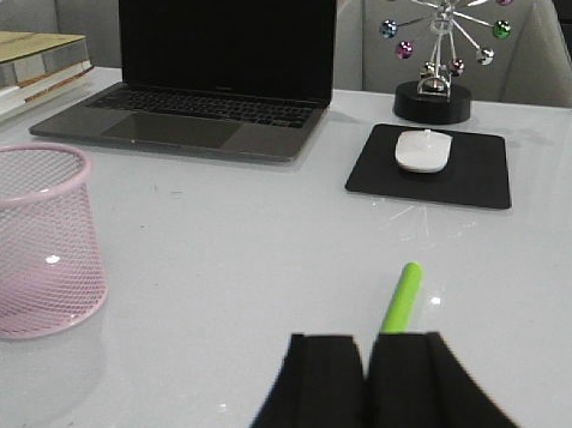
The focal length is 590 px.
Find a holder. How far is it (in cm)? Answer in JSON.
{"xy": [31, 241], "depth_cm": 34.6}
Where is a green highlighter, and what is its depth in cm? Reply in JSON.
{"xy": [402, 295], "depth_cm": 41.3}
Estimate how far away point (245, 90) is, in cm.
82.3
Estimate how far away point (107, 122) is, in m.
0.692
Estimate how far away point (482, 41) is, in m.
0.988
